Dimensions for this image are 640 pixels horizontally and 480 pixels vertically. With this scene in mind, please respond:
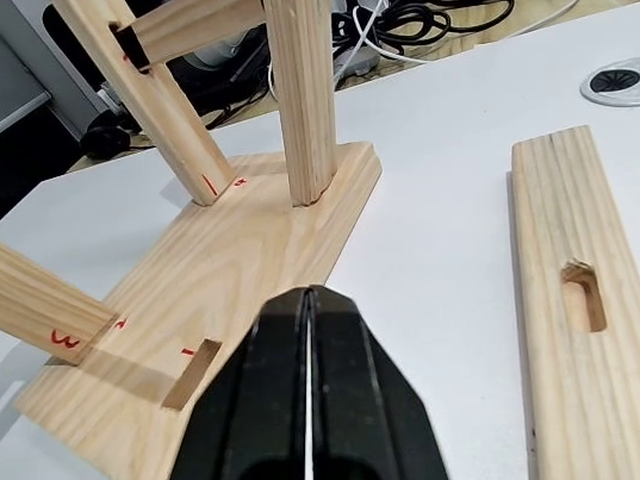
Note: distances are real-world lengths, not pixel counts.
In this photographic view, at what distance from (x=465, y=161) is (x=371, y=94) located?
162 mm

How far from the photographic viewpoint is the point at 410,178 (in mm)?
253

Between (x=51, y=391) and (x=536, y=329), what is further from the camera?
(x=51, y=391)

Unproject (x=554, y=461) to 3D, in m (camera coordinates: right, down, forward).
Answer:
(0.067, 0.063, 0.100)

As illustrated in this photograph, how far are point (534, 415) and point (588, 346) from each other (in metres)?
0.029

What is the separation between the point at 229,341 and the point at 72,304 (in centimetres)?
10.6

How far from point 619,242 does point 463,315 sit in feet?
0.208

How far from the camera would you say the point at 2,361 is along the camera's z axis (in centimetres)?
27.3

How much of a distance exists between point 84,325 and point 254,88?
43.7cm

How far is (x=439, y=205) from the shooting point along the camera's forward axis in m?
0.223

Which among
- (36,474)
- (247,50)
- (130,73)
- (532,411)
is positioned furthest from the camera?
(247,50)

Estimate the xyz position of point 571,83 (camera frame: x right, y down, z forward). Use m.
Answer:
(0.171, -0.105, 0.264)

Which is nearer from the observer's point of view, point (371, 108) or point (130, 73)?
point (130, 73)

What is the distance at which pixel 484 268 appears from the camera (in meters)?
0.179

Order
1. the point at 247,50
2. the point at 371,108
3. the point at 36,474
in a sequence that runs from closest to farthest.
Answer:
1. the point at 36,474
2. the point at 371,108
3. the point at 247,50

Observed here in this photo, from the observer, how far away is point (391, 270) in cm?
19.9

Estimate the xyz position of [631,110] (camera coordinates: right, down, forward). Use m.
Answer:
(0.182, -0.075, 0.224)

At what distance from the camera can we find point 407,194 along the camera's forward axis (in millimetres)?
242

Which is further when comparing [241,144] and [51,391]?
[241,144]

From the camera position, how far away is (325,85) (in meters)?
0.214

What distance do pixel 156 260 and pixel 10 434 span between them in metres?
0.142

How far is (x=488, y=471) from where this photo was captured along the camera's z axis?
4.66 inches

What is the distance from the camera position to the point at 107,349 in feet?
0.648
